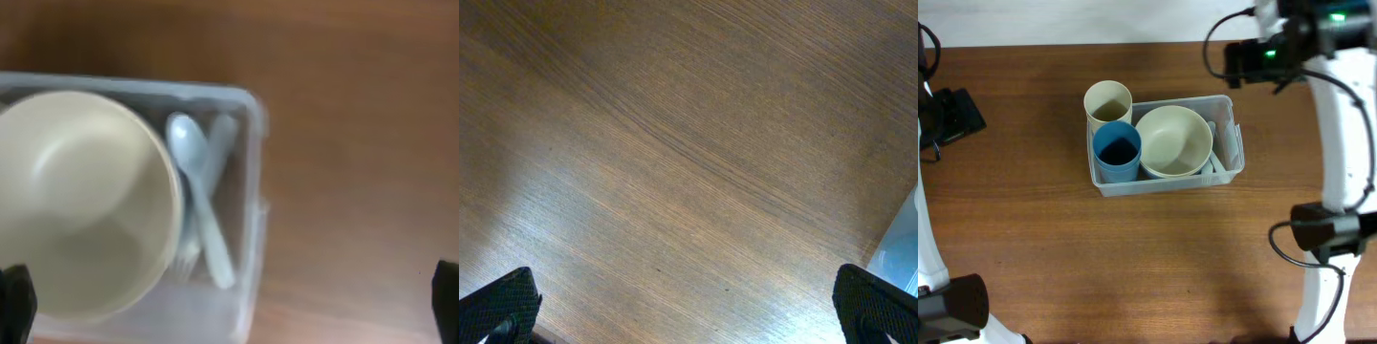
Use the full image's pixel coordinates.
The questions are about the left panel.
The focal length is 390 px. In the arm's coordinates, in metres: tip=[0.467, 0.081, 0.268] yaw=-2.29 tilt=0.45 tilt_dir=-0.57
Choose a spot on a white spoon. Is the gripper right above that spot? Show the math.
White spoon: pixel (197, 186)
Spot straight below the gripper: (245, 183)
Gap right in the image ~ -0.045 m
Gap up in the image ~ -0.002 m
Image right, in the arm's axes = (cos(yaw), sin(yaw)) = (cos(-2.29), sin(-2.29)) = (-0.659, -0.752)
Image up, in the arm's axes = (-sin(yaw), cos(yaw)) = (0.752, -0.659)
Move = gap right * image right + gap up * image up = -0.045 * (-0.659, -0.752) + (-0.002) * (0.752, -0.659) = (0.028, 0.035) m
Target = tip + move = (0.467, 0.081) + (0.028, 0.035) = (0.495, 0.116) m
Length of the move = sqrt(0.028**2 + 0.035**2) = 0.045 m
Lined up (within 0.02 m)? 0.045 >= 0.02, so no
